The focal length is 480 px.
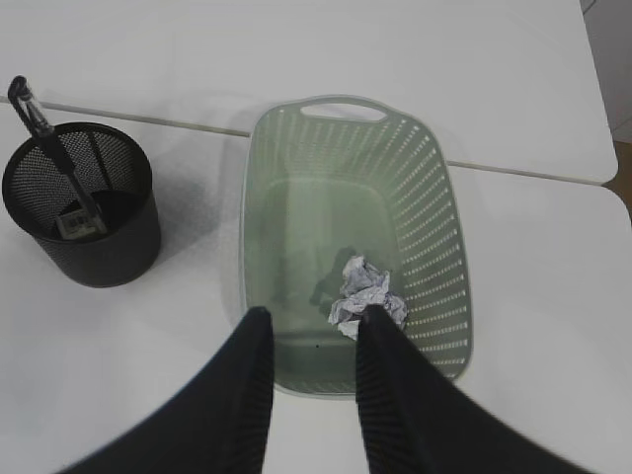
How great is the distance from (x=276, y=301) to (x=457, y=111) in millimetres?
281

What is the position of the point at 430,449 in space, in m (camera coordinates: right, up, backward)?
(0.015, -0.030, -0.063)

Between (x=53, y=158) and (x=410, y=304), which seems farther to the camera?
(x=410, y=304)

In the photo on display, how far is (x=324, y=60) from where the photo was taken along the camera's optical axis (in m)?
0.501

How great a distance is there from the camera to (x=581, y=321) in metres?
0.447

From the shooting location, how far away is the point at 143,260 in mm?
358

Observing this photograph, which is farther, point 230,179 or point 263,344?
point 230,179

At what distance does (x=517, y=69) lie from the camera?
553 mm

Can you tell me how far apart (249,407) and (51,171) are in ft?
1.018

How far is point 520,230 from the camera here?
0.471 metres

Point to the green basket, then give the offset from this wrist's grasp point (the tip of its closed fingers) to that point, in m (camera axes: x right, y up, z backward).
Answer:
[434,248], offset (0.093, 0.001, -0.259)

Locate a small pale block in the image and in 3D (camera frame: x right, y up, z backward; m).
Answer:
(76, 225), at (-0.182, -0.006, -0.369)

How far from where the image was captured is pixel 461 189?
1.561ft

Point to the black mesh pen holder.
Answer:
(84,202)

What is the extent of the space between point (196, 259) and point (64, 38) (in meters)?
0.247

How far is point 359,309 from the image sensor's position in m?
0.350

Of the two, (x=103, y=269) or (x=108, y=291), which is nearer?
(x=103, y=269)

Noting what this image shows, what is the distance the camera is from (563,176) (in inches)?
20.00

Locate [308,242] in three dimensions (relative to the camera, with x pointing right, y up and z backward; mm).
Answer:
(-8, -21, -417)

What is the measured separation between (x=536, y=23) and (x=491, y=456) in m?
0.638
